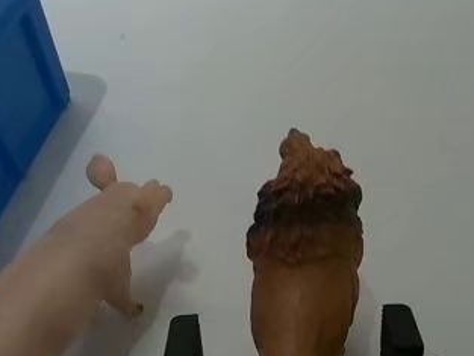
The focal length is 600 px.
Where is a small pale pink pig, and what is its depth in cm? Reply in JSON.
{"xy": [58, 294], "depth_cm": 17.0}
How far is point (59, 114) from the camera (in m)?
0.300
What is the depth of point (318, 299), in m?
0.160
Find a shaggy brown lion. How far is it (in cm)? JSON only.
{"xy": [305, 270], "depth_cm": 16.2}
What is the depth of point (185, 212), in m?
0.254
